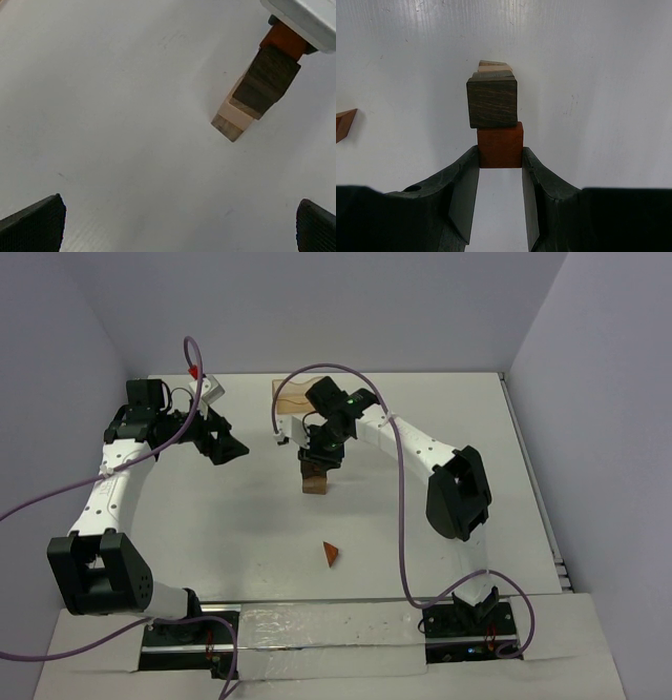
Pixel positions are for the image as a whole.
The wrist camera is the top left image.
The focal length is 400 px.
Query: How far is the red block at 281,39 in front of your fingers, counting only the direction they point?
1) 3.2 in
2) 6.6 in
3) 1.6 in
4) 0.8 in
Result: 2
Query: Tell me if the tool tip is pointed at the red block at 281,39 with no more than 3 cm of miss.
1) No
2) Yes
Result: 1
